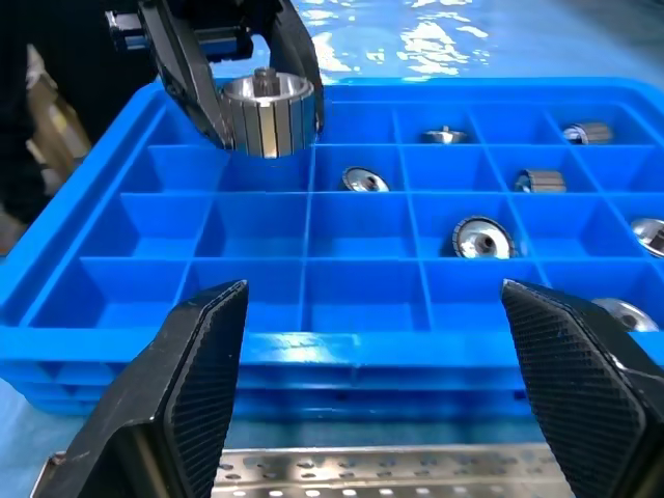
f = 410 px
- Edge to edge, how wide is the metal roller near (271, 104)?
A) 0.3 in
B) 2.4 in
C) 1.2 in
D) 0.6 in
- C
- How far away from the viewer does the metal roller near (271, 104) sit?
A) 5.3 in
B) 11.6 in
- A
